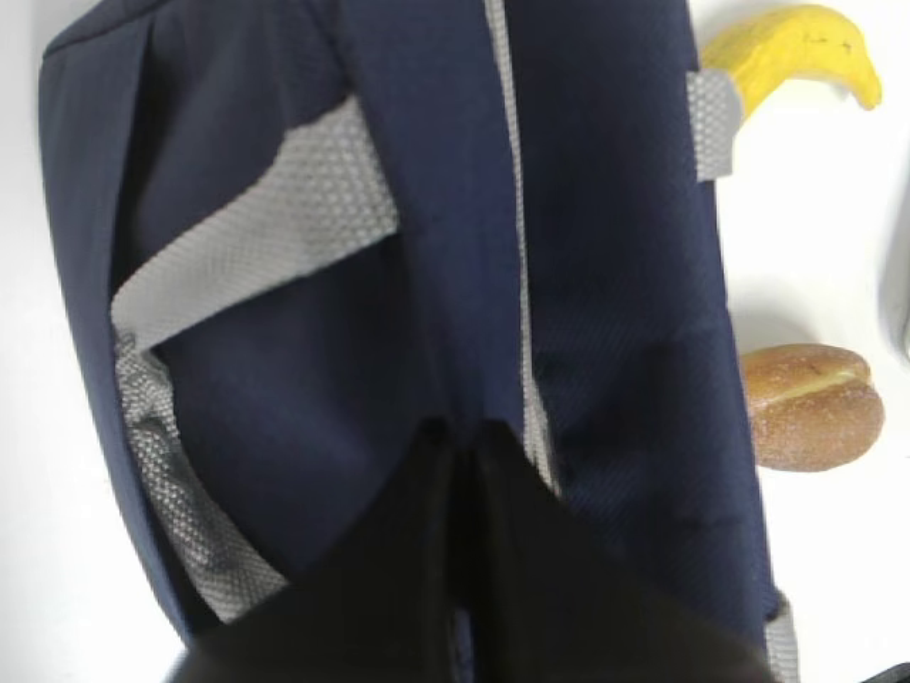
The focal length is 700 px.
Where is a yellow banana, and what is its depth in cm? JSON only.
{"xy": [801, 41], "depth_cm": 36.7}
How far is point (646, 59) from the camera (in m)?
0.121
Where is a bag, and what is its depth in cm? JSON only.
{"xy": [349, 221], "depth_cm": 10.7}
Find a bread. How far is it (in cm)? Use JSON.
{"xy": [816, 411], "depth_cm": 37.4}
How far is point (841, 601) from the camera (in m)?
0.473
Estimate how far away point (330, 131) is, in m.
0.102
